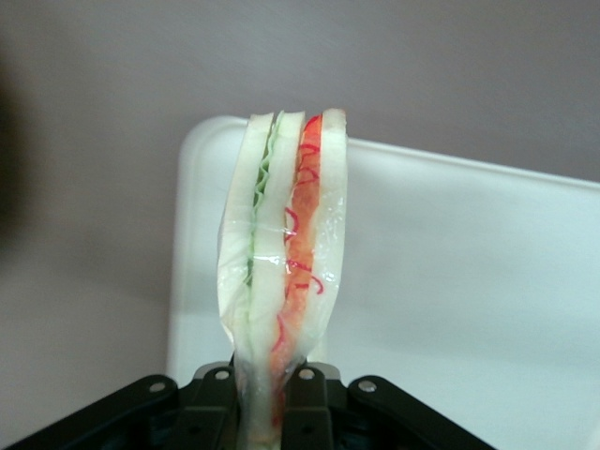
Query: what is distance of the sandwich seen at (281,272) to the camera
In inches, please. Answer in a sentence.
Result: In camera coordinates, the sandwich seen at (281,272) has a depth of 5.6 in.
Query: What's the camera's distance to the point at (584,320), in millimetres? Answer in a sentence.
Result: The point at (584,320) appears at a camera distance of 279 mm.
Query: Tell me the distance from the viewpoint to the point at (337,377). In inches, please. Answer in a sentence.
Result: The point at (337,377) has a depth from the camera of 5.0 in.
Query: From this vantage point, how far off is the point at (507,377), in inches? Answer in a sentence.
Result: Looking through the camera, the point at (507,377) is about 11.7 in away.
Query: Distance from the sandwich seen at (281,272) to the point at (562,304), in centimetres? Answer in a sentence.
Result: Measured in 3D, the distance from the point at (562,304) to the sandwich seen at (281,272) is 24.9 cm.
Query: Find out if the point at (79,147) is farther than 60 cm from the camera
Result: nope
